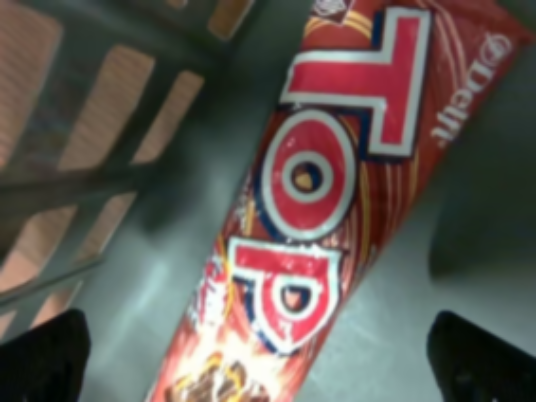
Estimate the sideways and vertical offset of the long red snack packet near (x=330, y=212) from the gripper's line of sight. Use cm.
2.0cm to the right; 2.9cm up.
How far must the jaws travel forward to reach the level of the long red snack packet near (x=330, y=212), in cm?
1.0cm.
